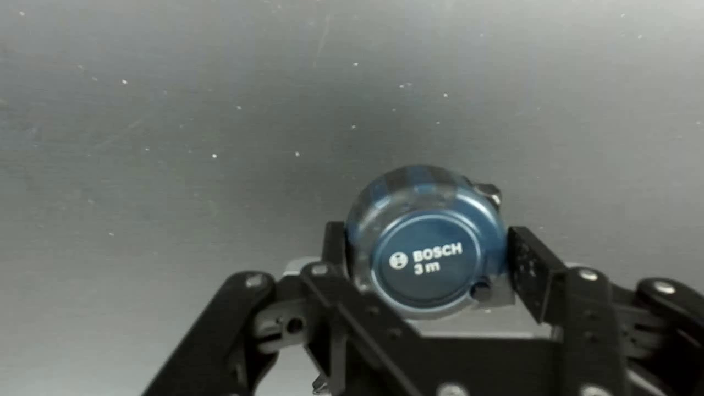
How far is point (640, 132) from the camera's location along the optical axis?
0.731ft

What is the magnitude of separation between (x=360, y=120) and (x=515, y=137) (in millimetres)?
86

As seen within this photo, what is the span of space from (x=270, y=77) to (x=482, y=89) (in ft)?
0.36

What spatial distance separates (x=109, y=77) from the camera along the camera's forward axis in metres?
0.20

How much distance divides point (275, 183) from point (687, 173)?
237mm

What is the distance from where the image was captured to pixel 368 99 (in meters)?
0.21

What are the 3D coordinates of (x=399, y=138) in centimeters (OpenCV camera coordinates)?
(2.5, -3.3, 22.0)

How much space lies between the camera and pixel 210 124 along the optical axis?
21.5 centimetres

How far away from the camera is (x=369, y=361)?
0.276 ft

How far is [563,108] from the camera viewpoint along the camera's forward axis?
0.711 feet

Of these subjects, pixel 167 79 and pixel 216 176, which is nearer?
pixel 167 79

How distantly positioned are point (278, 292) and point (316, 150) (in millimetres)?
118

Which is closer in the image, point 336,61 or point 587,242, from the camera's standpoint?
point 336,61

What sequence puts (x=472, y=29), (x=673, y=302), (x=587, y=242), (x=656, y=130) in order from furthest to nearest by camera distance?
(x=587, y=242) → (x=656, y=130) → (x=472, y=29) → (x=673, y=302)

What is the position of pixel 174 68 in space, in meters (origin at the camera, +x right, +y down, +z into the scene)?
(-0.091, -0.067, 0.204)

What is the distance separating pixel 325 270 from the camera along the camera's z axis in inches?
4.74

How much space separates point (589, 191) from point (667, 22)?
0.09 metres

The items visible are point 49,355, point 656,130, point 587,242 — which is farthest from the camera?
point 49,355

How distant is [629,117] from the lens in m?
0.22

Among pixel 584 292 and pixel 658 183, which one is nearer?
pixel 584 292

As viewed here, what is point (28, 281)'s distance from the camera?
24.9 centimetres

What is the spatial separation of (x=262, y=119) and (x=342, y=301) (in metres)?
0.14

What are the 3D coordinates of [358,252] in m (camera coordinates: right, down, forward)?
(0.002, 0.019, 0.143)
